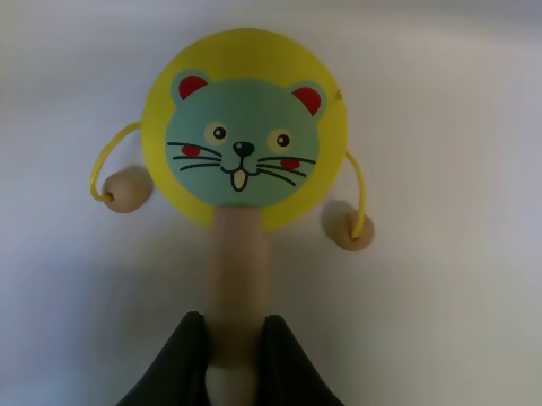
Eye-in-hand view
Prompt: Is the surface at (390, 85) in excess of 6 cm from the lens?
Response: Yep.

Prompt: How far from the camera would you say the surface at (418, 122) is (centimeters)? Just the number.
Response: 13

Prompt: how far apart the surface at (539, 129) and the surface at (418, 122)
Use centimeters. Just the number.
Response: 4

